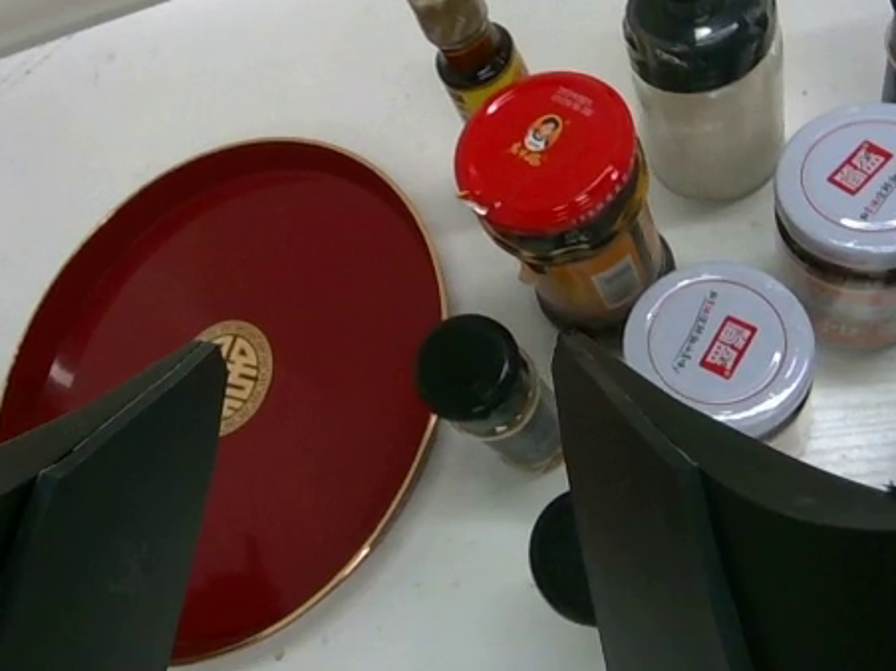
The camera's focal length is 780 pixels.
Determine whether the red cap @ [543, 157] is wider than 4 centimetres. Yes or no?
yes

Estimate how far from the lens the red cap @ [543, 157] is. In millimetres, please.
~273 millimetres

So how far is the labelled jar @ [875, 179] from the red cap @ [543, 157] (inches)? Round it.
~4 inches

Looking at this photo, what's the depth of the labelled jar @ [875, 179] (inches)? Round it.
~10 inches

